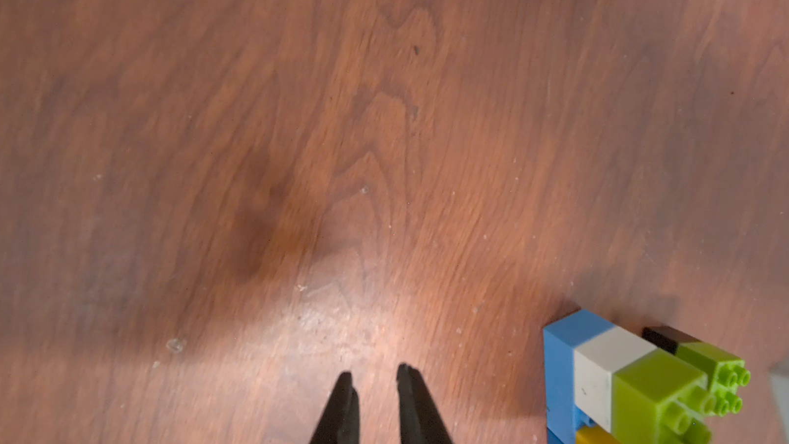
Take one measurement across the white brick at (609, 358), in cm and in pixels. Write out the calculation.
Real size ≈ 4.4 cm
Opposite edges: (582, 410), (625, 329)
Apparent size = sqrt((625 - 582)^2 + (410 - 329)^2) = 92 px
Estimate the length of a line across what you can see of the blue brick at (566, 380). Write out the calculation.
Real size ≈ 7.0 cm
Opposite edges: (554, 434), (582, 310)
Apparent size = sqrt((582 - 554)^2 + (434 - 310)^2) = 127 px
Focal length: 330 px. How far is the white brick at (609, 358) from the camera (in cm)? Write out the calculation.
Distance from the camera = focal length * real size / apparent size = 330 * 4.4 / 92 = 15.8 cm
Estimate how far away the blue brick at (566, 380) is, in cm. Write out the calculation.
Distance from the camera = focal length * real size / apparent size = 330 * 7.0 / 127 = 18.2 cm
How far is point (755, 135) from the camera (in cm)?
23.0
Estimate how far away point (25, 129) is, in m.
0.09
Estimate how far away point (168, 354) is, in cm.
11.2
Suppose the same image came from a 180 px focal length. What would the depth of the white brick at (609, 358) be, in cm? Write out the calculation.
Distance from the camera = focal length * real size / apparent size = 180 * 4.4 / 92 = 8.6 cm
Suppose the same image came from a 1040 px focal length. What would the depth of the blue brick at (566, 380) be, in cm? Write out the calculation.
Distance from the camera = focal length * real size / apparent size = 1040 * 7.0 / 127 = 57.3 cm
